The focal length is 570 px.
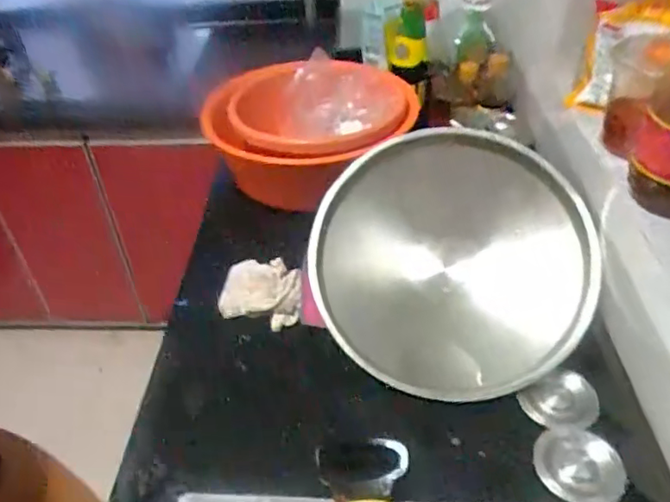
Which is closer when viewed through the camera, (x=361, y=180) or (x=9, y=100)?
(x=361, y=180)

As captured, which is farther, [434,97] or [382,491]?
[434,97]

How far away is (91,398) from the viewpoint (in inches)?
68.55

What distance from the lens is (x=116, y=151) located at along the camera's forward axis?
1276 mm

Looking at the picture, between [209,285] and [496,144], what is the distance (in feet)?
2.519

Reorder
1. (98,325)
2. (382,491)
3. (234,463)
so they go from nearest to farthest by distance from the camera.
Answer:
(382,491), (234,463), (98,325)

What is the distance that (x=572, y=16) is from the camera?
893 mm

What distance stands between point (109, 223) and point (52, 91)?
1.079 feet

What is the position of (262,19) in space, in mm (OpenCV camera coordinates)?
(-212, -669, 1640)

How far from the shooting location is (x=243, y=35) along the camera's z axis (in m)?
1.773

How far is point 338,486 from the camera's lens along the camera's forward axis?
572 mm

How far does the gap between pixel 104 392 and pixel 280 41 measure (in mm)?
1213

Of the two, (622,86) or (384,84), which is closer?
(622,86)

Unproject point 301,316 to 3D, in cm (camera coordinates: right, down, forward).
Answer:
(-4.7, 9.2, 79.1)

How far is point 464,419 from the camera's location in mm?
652

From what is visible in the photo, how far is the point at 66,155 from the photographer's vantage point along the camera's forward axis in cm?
133.4

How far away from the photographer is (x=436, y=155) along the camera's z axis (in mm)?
756

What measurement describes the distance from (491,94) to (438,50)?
13.4 cm

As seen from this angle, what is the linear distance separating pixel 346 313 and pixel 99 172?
767mm

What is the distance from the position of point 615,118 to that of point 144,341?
147.7 centimetres

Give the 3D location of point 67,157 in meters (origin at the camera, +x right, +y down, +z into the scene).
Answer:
(-0.641, -0.225, 1.338)

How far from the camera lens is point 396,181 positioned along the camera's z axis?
77.8 cm

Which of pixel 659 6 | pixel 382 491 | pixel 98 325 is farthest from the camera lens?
pixel 98 325
